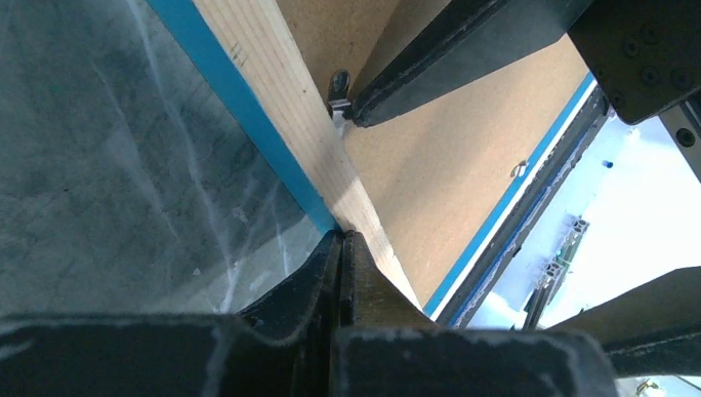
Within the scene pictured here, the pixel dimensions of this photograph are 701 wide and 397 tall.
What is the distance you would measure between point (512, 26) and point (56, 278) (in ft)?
0.405

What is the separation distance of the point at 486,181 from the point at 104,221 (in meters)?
0.205

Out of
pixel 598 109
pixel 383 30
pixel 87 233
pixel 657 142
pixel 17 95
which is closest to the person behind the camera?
pixel 17 95

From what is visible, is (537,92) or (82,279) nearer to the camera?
(82,279)

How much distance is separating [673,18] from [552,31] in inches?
1.16

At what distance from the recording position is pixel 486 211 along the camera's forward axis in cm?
28.2

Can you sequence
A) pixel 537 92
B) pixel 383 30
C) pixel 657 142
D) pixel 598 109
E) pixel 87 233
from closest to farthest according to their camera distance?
1. pixel 87 233
2. pixel 383 30
3. pixel 537 92
4. pixel 598 109
5. pixel 657 142

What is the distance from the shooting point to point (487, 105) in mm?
208

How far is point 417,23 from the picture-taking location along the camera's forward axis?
135 millimetres

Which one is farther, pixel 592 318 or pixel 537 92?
pixel 537 92

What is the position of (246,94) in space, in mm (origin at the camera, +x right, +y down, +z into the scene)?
(-22, -22, 93)

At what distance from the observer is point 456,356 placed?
0.106 feet

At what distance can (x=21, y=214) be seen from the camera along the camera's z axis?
86 millimetres

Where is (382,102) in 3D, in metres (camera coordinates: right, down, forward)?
(0.009, -0.026, 0.121)

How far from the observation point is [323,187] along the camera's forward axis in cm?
12.2

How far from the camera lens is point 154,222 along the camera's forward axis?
0.110m

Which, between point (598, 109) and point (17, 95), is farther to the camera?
point (598, 109)

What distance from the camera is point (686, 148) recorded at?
128mm

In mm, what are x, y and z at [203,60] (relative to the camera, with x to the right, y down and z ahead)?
(-30, -29, 92)

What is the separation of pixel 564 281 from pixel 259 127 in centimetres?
110.0

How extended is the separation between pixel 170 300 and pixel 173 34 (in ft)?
0.243

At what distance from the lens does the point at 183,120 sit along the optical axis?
0.338ft

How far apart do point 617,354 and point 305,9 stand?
10.3 centimetres
